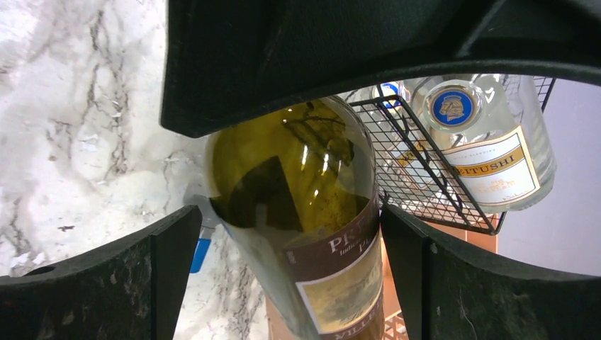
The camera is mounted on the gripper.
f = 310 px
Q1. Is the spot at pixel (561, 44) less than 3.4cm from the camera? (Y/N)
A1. N

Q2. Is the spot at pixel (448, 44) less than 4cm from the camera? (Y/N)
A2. N

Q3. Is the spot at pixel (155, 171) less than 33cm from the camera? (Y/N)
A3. Y

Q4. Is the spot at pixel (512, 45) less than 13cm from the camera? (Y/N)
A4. Y

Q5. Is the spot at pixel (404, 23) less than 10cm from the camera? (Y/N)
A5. Y

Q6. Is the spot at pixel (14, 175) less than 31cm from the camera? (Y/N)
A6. Y

